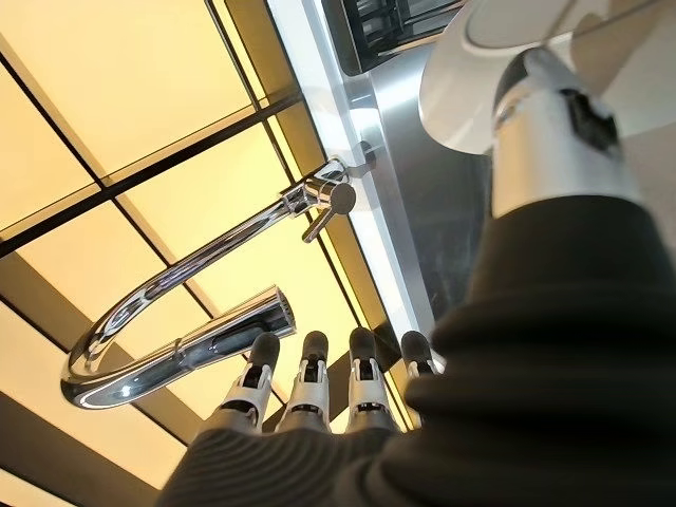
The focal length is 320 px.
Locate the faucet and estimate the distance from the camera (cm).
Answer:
(203, 348), 21.1 cm

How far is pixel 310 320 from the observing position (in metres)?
0.585

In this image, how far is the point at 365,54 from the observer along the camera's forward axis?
0.360m

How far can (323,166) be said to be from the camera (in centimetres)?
41.5

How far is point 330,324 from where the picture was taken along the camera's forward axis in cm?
61.1
